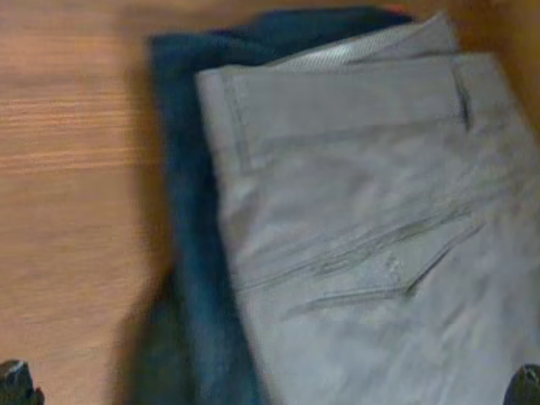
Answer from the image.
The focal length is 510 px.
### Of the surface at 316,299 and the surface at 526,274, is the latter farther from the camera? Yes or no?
yes

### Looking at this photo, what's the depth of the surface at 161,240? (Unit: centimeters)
The surface at 161,240 sits about 26.9 centimeters away.

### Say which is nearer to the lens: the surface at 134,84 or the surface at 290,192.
I'd say the surface at 290,192.

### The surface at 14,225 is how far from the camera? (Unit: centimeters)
Roughly 23.4 centimeters.

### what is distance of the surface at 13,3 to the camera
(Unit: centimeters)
The camera is 25.6 centimeters from the surface at 13,3.

